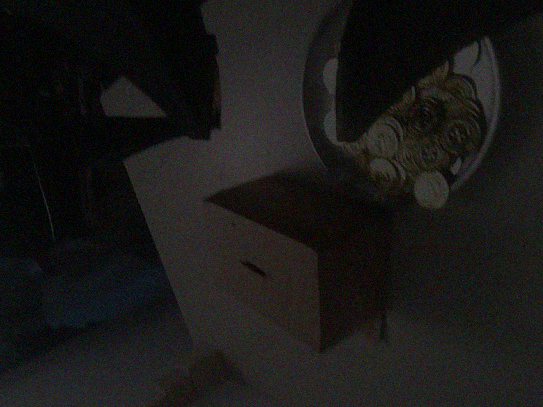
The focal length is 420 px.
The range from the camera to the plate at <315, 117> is 44.1 centimetres.
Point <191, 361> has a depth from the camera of 89.4 centimetres.
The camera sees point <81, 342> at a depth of 121.9 centimetres.
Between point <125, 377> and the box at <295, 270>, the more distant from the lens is point <125, 377>.
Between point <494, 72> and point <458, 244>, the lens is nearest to point <494, 72>.
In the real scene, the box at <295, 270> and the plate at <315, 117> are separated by 16.3 centimetres, point to point.
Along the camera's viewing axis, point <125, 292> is 125.5 centimetres out.
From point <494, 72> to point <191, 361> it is 79.5 centimetres.
